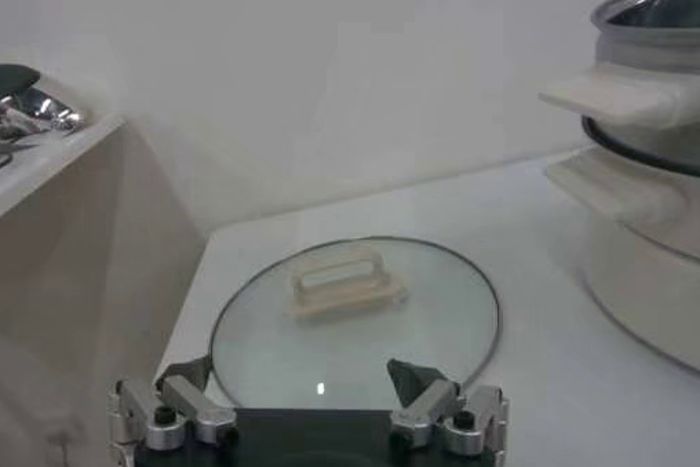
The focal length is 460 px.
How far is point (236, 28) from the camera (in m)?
0.567
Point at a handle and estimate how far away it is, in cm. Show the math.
Position in the image: (615, 189)
Opposite edges: (562, 161), (672, 218)
Apparent size = sqrt((672 - 562)^2 + (218 - 161)^2) = 124 px
Real size ≈ 8.2 cm
Distance from the camera = focal length * real size / apparent size = 460 * 8.2 / 124 = 30.4 cm
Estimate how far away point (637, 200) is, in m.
0.273
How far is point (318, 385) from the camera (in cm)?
39.4
